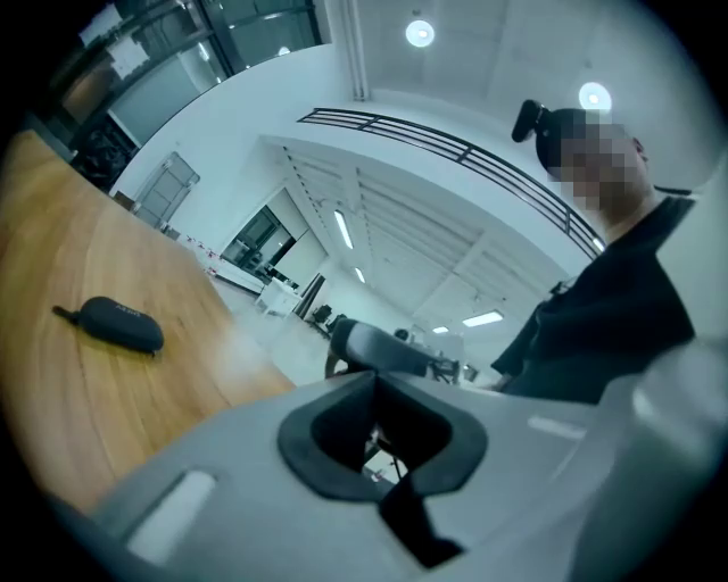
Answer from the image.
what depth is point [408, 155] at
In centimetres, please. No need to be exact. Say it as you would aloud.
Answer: one hundred forty-five centimetres
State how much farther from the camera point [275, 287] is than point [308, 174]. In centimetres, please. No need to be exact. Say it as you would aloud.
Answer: eighty-eight centimetres
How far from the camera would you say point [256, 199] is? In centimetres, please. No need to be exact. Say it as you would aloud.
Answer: two hundred sixty-four centimetres
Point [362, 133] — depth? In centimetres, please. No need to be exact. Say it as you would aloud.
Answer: one hundred sixty-two centimetres
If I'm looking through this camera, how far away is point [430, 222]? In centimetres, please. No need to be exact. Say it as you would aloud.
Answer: one hundred ninety-six centimetres
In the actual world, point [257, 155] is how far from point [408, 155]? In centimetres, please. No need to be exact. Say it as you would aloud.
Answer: two hundred fifty-seven centimetres
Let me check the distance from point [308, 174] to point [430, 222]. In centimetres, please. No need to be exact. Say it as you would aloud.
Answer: two hundred forty centimetres
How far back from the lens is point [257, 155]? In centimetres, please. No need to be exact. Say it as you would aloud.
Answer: two hundred thirteen centimetres
